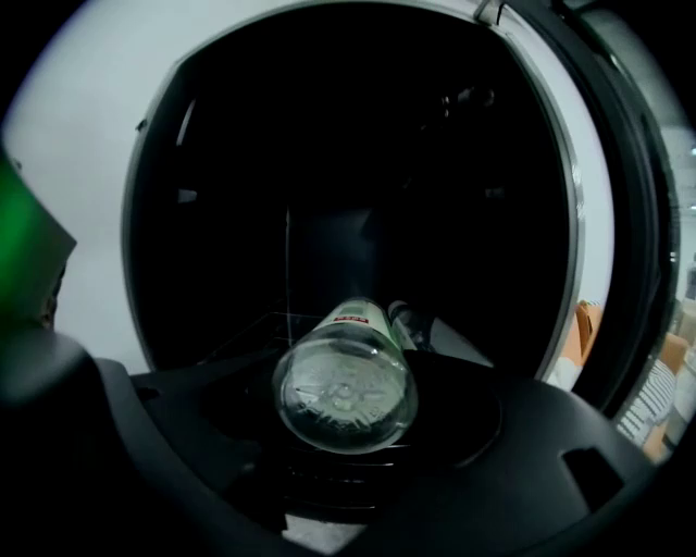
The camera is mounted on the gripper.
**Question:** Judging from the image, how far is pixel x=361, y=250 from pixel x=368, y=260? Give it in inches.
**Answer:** About 1.1 in

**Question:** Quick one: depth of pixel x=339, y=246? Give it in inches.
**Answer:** About 14.8 in

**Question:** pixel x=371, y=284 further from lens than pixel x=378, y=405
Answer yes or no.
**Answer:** Yes

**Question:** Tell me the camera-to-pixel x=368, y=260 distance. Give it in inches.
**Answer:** About 14.7 in

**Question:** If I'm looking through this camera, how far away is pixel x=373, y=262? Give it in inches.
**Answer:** About 14.6 in

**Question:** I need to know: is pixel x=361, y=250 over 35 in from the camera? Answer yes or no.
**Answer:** No

